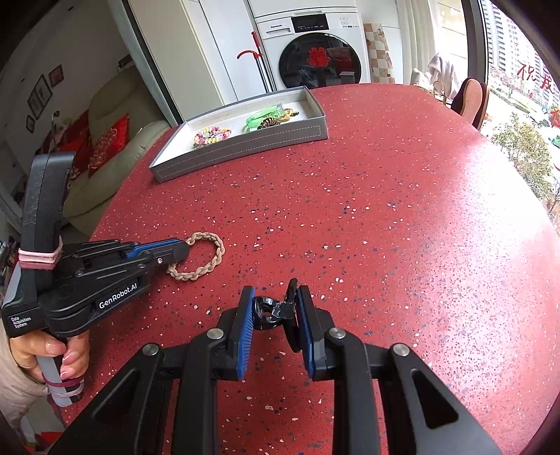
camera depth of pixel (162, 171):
31 cm
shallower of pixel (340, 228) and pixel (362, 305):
pixel (362, 305)
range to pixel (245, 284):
18 cm
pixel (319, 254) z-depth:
18 cm
